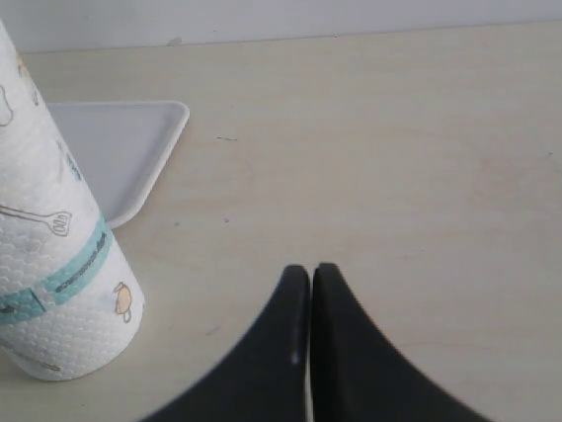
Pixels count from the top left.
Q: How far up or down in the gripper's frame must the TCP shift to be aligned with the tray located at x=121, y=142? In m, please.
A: Down by 0.070 m.
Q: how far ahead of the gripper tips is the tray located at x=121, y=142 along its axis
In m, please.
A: Around 0.354 m.
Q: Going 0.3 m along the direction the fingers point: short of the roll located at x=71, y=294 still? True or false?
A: False.
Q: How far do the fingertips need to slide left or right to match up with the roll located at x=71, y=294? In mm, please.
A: Left by 124 mm.
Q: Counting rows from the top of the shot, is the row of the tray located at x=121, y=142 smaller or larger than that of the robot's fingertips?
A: Smaller.
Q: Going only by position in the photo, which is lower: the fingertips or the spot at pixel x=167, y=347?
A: The spot at pixel x=167, y=347.
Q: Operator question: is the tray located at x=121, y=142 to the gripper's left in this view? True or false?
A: True.
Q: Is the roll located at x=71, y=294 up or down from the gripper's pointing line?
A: Down.
